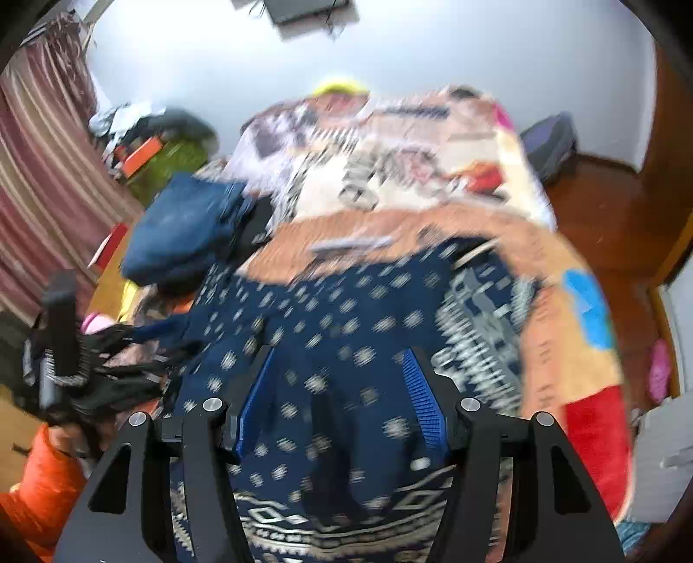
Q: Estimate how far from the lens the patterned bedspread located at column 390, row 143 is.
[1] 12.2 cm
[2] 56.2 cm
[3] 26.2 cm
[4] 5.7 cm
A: [2]
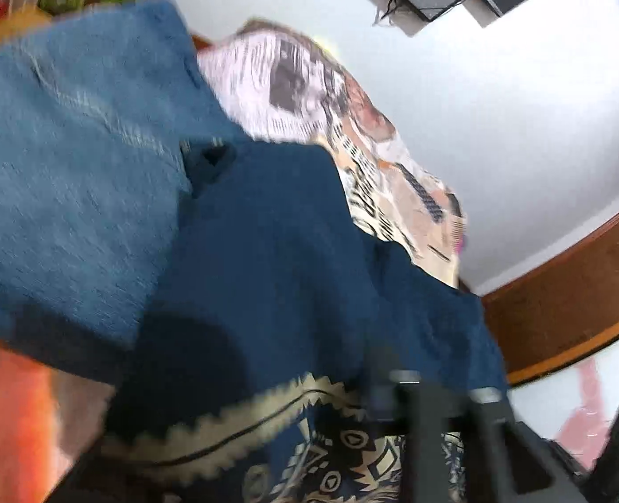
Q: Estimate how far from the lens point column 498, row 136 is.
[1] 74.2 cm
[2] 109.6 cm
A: [2]
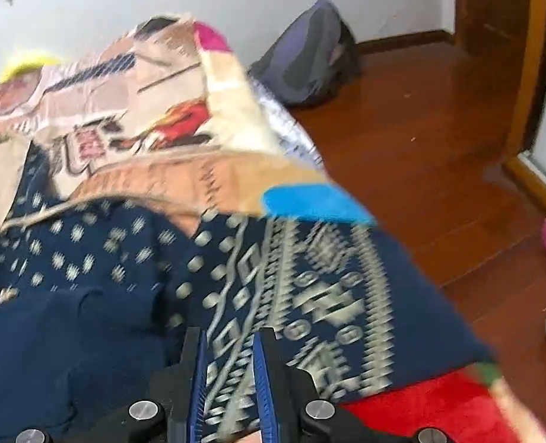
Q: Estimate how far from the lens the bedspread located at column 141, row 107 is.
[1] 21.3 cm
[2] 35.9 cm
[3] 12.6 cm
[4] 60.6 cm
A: [4]
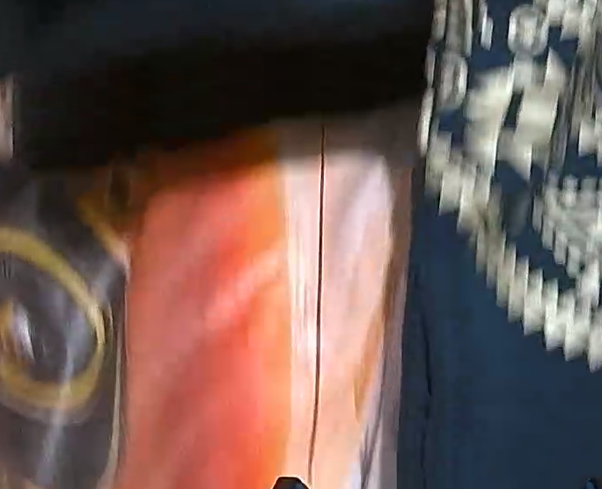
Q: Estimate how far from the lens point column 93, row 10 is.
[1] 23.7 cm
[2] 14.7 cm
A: [2]
